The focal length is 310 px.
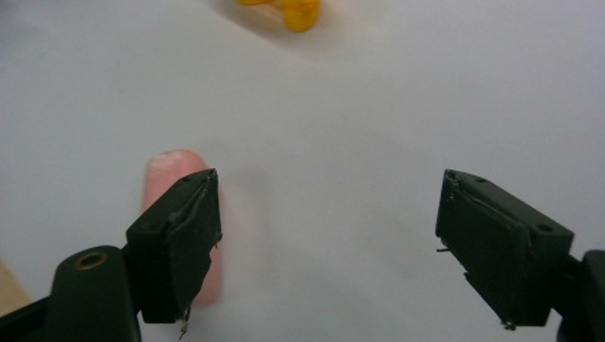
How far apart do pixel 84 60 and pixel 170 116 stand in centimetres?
10.2

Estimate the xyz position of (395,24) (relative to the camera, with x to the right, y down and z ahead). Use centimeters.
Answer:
(8.4, -13.0, 27.5)

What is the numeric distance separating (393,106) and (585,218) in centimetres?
14.4

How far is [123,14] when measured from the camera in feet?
0.933

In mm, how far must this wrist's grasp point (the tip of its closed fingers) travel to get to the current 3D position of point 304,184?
101

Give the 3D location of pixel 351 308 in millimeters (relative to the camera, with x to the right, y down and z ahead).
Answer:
(29, 80, 180)

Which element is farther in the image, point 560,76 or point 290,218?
point 560,76

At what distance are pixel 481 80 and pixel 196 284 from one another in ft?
0.855

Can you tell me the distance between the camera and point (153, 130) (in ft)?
0.763

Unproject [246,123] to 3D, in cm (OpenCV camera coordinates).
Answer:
(-4.2, -3.6, 23.4)

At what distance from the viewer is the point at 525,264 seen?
6.5 centimetres

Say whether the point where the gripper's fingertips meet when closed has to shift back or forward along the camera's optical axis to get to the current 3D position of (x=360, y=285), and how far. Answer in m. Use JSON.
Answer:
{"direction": "forward", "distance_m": 0.072}

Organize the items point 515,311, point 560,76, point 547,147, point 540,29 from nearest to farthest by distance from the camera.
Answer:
point 515,311
point 547,147
point 560,76
point 540,29

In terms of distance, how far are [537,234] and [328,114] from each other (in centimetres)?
18.4

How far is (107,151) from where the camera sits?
0.225 meters

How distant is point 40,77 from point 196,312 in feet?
0.769

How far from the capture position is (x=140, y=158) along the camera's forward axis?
8.76 inches

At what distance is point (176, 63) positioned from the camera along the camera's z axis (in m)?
0.259

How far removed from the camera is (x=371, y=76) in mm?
251

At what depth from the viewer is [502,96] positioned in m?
0.240

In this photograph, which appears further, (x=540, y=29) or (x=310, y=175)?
(x=540, y=29)

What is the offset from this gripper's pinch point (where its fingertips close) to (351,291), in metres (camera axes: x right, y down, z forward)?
(0.021, 0.065, 0.071)

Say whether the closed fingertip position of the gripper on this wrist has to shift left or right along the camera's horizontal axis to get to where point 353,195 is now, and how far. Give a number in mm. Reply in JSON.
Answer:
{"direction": "right", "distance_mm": 25}

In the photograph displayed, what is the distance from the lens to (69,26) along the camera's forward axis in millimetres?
279

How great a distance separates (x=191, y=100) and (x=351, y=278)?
177 millimetres

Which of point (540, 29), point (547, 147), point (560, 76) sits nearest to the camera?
point (547, 147)
